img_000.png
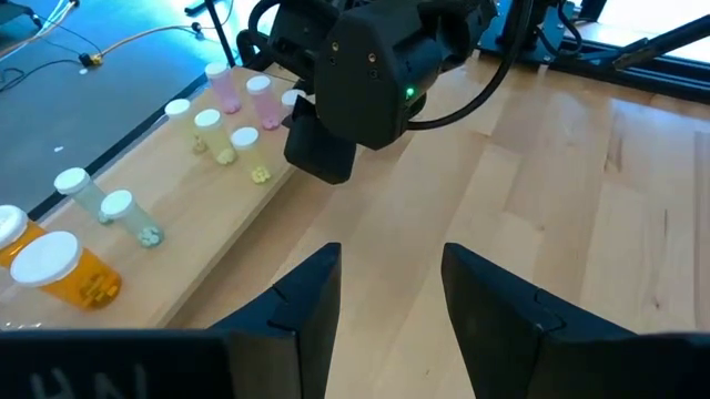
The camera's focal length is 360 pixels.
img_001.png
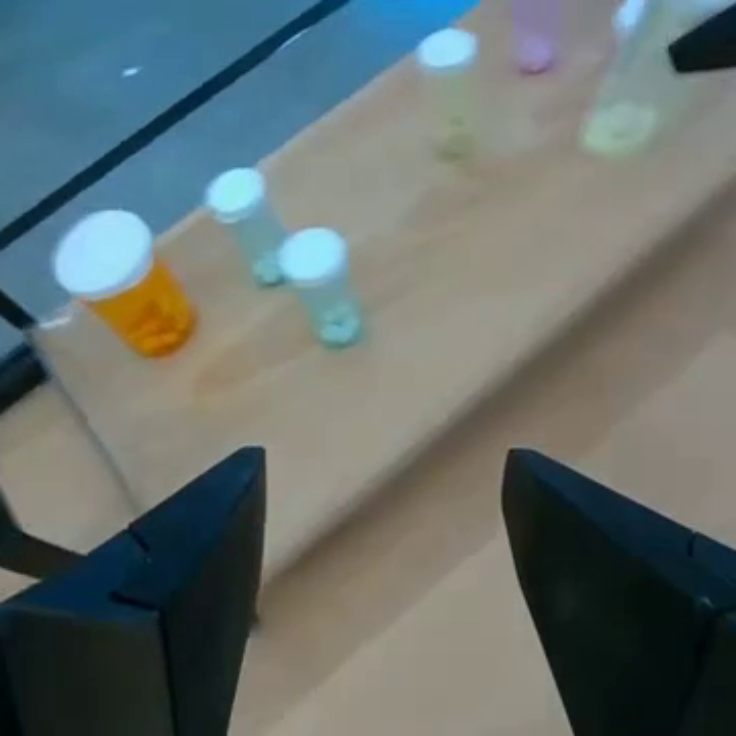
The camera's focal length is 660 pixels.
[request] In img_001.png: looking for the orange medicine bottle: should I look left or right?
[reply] Left
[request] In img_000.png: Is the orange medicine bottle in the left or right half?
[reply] Left
